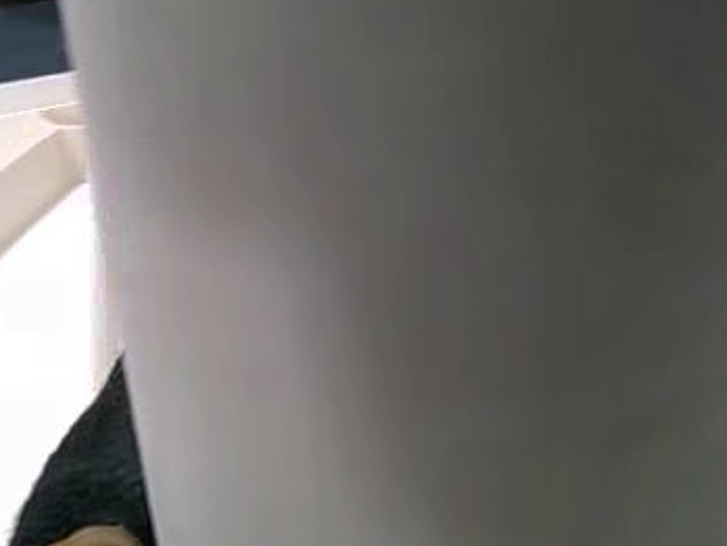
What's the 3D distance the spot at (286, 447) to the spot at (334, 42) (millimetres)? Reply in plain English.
The estimated distance from the spot at (334, 42) to the spot at (286, 447) is 30 millimetres.

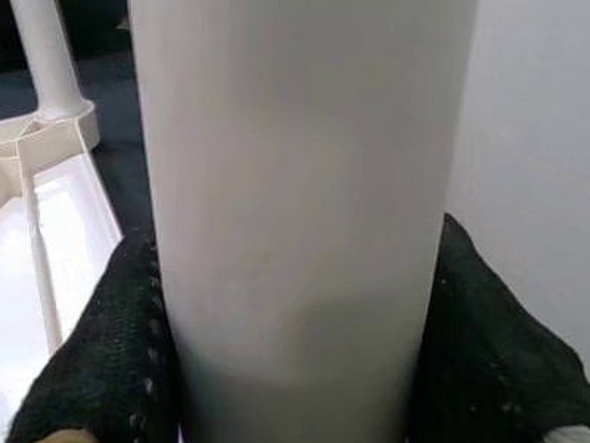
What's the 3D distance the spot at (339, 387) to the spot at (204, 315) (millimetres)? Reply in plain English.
The estimated distance from the spot at (204, 315) to the spot at (339, 387) is 17 millimetres.

